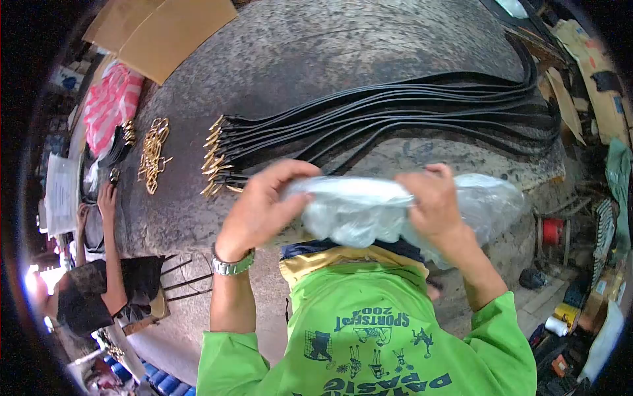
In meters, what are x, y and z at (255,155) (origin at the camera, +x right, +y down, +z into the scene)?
(-0.142, -0.087, 0.338)

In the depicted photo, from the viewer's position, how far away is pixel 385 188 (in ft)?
0.886

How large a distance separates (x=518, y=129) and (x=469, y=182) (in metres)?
0.234

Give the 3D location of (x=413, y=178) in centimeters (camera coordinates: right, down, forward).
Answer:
(10.8, -3.5, 26.0)

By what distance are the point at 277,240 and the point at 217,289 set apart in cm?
15.6

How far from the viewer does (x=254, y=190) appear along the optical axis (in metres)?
0.215

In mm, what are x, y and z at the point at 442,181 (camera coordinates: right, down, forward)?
(152, -31, 256)

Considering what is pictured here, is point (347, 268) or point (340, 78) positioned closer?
point (340, 78)

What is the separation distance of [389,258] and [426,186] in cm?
24.3

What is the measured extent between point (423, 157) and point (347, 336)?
327mm

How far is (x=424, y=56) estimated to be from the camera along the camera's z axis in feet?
1.071

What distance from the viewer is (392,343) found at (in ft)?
0.823

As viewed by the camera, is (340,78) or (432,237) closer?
(432,237)

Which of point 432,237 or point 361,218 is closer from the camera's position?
point 432,237

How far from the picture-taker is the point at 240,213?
0.211 m

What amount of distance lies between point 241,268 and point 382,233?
207 mm

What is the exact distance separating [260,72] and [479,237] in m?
0.571

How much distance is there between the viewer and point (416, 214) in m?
0.263

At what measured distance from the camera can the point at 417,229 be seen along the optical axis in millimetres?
271

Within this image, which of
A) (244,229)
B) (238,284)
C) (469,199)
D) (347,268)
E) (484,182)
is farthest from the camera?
(347,268)

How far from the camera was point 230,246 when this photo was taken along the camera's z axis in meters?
0.210

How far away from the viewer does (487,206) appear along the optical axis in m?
0.304

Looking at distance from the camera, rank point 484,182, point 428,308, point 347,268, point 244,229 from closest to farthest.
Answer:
1. point 244,229
2. point 484,182
3. point 428,308
4. point 347,268
